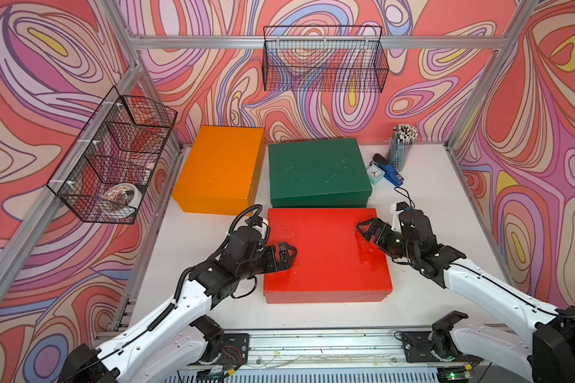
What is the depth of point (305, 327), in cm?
79.2
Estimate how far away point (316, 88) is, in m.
1.08
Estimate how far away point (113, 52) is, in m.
0.86
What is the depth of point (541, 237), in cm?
78.8
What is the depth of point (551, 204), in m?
0.77
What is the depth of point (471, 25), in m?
0.90
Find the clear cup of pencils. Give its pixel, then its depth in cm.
(404, 135), 100.7 cm
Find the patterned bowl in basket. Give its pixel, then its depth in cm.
(119, 202), 70.6 cm
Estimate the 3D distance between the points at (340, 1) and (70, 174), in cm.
84.2
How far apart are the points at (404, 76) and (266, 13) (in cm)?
52.1
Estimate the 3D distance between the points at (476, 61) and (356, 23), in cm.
44.3
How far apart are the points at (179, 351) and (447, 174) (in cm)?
105.6
